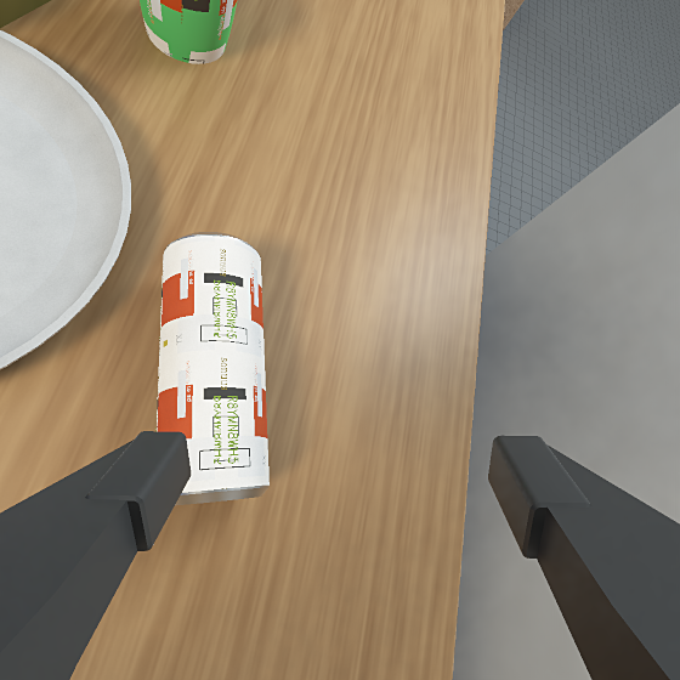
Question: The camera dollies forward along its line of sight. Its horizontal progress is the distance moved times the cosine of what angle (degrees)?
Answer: 63°

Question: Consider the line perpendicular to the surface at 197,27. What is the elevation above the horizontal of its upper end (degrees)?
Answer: 5°

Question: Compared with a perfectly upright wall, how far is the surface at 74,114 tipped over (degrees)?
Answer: 60°

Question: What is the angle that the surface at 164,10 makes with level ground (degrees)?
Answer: 86°

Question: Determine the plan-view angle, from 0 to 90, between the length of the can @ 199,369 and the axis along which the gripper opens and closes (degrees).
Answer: 84°

